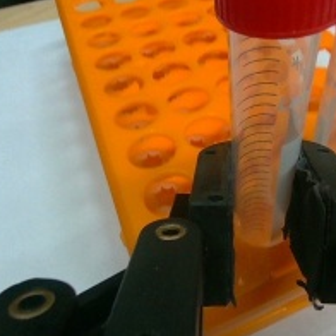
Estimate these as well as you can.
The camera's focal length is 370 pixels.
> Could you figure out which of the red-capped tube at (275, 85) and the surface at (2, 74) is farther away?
surface at (2, 74)
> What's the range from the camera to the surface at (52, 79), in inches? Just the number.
11
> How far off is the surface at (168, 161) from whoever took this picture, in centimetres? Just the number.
14
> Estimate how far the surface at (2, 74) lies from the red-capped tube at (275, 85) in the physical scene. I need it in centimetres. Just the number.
27
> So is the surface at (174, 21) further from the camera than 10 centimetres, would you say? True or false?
true
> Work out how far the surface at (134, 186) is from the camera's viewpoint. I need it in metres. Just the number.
0.13
